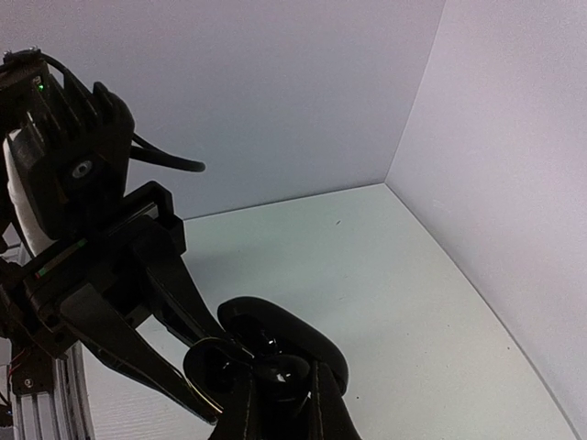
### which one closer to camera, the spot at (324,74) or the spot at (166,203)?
the spot at (166,203)

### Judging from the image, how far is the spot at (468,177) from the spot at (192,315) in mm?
about 603 millimeters

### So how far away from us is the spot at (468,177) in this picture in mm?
about 555 millimeters

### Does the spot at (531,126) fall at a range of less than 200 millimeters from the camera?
no

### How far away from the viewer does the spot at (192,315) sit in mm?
about 120 millimeters

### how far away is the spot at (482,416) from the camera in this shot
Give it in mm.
about 368 millimeters

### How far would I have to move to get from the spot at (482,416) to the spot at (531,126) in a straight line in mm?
about 480 millimeters

